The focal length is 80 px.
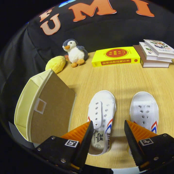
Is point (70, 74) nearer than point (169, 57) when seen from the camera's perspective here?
No

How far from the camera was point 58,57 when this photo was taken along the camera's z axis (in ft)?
1.83

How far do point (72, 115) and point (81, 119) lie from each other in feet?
0.16

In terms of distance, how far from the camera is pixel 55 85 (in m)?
0.26

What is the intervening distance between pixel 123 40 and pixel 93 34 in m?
0.27

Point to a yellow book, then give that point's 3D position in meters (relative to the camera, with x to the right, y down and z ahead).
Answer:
(115,56), at (0.147, -0.196, 0.382)

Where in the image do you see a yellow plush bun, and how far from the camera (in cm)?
[56,63], 52.4 cm

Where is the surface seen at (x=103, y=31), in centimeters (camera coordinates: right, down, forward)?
(9.4, -54.1, 50.1)

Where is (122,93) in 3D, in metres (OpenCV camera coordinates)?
(0.127, 0.026, 0.266)

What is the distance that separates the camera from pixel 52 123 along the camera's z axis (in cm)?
21.0

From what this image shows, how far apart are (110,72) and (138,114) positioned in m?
0.26

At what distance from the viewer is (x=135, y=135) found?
0.07 m

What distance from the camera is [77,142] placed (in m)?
0.07

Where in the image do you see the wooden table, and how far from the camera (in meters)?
[167,96], 0.168 meters

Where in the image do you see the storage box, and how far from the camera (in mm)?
(47, 108), 208 mm

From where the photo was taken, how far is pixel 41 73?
10.54 inches

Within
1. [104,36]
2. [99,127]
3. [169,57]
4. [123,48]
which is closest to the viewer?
[99,127]

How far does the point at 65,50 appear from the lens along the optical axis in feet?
1.55

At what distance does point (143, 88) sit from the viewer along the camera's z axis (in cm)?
23.8

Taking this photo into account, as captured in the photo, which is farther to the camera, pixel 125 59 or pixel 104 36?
pixel 104 36

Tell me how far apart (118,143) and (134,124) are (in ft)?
0.44

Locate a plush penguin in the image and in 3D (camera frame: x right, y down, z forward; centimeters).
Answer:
(74, 52), at (-9.5, -25.8, 47.2)
